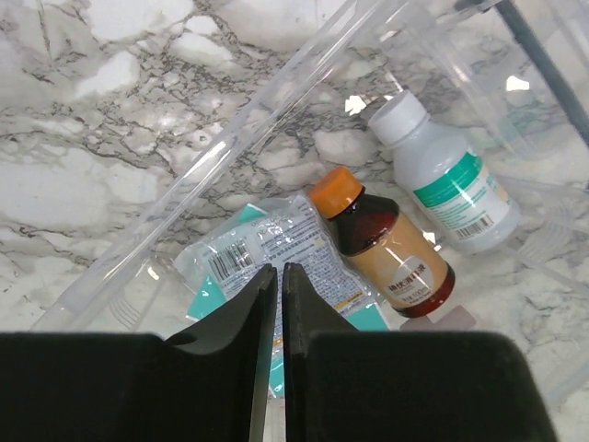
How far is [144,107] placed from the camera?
21.3cm

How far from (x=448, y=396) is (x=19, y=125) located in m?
0.261

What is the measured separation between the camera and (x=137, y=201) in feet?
0.744

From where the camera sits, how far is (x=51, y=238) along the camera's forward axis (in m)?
0.228

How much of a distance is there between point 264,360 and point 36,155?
0.203 meters

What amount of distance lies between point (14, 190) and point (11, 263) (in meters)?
0.049

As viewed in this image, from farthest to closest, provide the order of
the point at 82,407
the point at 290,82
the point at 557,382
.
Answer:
1. the point at 557,382
2. the point at 290,82
3. the point at 82,407

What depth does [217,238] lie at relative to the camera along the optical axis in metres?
0.214

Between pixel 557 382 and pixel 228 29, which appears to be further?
pixel 557 382

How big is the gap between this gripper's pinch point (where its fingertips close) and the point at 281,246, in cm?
5.4

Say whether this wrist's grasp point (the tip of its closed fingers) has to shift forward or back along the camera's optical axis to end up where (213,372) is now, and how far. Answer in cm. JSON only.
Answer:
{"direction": "back", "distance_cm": 10.3}

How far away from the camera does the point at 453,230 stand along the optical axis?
0.210 m

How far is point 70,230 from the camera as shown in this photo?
0.746 ft

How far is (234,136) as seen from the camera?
0.730 feet

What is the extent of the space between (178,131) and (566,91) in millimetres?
252

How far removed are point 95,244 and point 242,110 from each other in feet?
0.419

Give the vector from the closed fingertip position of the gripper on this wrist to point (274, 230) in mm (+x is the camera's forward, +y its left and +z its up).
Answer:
(52, 6, 16)

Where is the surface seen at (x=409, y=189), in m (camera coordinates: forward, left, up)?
(0.207, -0.064, 0.021)

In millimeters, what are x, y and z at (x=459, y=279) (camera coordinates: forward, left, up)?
(262, -118, -39)

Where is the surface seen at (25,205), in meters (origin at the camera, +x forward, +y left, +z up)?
(0.221, 0.169, 0.012)

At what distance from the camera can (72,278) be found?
0.235 m

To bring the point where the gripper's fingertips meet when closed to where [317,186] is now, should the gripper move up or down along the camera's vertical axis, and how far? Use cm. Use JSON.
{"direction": "up", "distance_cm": 4.2}

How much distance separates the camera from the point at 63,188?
0.220 m

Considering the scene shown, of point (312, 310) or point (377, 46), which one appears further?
point (377, 46)

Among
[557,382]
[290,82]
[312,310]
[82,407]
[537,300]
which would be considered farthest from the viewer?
[557,382]

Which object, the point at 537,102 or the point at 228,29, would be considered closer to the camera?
the point at 228,29

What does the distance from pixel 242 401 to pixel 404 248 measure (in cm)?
15.7
